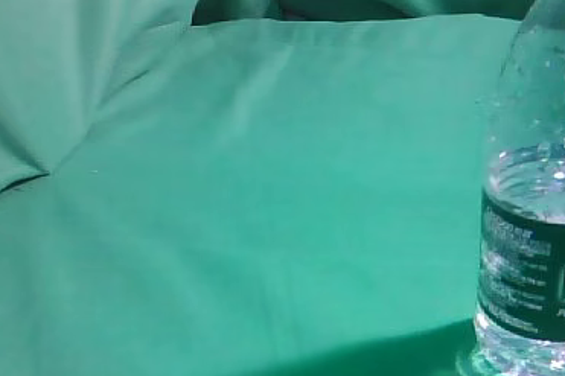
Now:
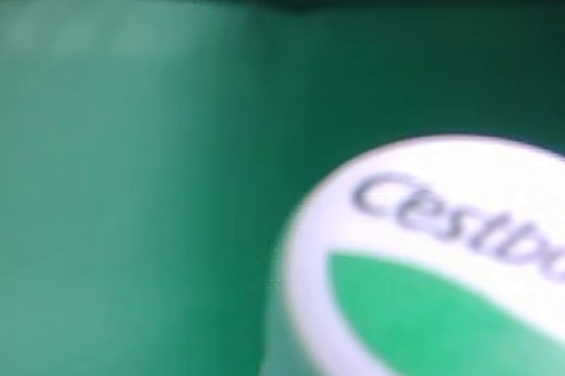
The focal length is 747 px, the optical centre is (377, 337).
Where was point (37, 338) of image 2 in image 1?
[424, 168]
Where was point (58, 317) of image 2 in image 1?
[438, 159]
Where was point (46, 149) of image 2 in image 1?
[427, 83]
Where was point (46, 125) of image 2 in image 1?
[427, 72]
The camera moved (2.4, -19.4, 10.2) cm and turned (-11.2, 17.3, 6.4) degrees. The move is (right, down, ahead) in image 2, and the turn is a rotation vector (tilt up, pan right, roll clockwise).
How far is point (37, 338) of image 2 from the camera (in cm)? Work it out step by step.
Match in image 1: (424, 168)
Lens distortion: small
Corrected for the turn = (424, 168) rotated by (11.2, -17.3, -6.4) degrees = (160, 5)
Disparity in y = 5 − 338 = -333 px
Pixels from centre = 5 − 337 = -332 px
Depth = (focal length × move down − pixels from centre × move ahead) ÷ disparity = (747 × (-19.4) − (-332) × 10.2) ÷ (-333) = (-14491.8 − (-3386.4)) ÷ (-333) = -11105.4 ÷ (-333) = 33.3 cm
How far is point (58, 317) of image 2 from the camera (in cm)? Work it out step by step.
Match in image 1: (438, 159)
Lens distortion: small
Corrected for the turn = (438, 159) rotated by (11.2, -17.3, -6.4) degrees = (174, -6)
Disparity in y = -6 − 317 = -323 px
Pixels from centre = -6 − 337 = -343 px
Depth = (focal length × move down − pixels from centre × move ahead) ÷ disparity = (747 × (-19.4) − (-343) × 10.2) ÷ (-323) = (-14491.8 − (-3498.6)) ÷ (-323) = -10993.2 ÷ (-323) = 34.0 cm
